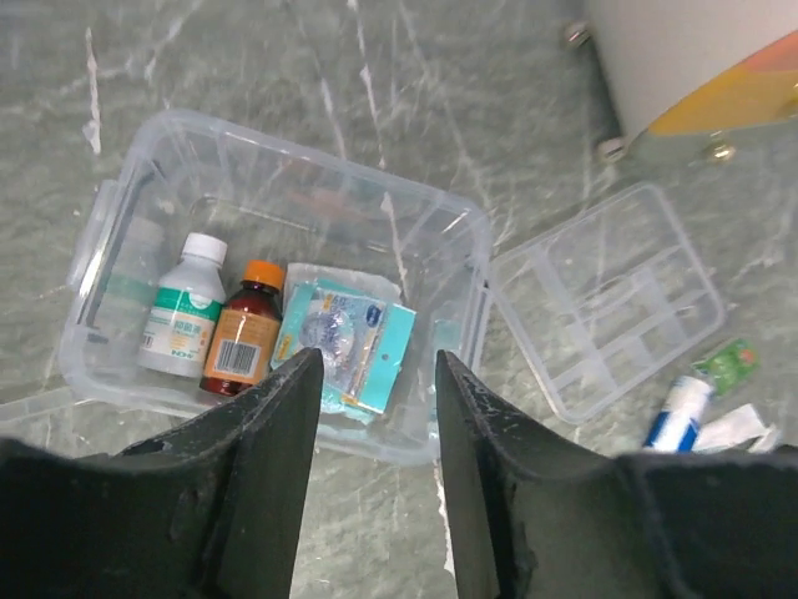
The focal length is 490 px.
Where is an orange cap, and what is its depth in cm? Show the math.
Position in the image: (263, 273)
Edge pixels: (246, 268), (283, 278)
Size in the image = sqrt((283 - 246)^2 + (278 - 268)^2) = 38 px
Actual size ≈ 2.8 cm
Distance = focal length * actual size / size in the image = 490 * 2.8 / 38 = 36.1 cm
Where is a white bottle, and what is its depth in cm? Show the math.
Position in the image: (182, 306)
Edge pixels: (166, 373), (210, 236)
Size in the image = sqrt((210 - 166)^2 + (373 - 236)^2) = 144 px
Actual size ≈ 10.0 cm
Distance = focal length * actual size / size in the image = 490 * 10.0 / 144 = 34.0 cm
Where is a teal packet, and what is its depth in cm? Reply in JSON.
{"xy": [350, 343], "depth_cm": 35.9}
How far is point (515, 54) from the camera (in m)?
0.478
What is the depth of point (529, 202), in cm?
45.7
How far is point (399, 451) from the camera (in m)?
0.274
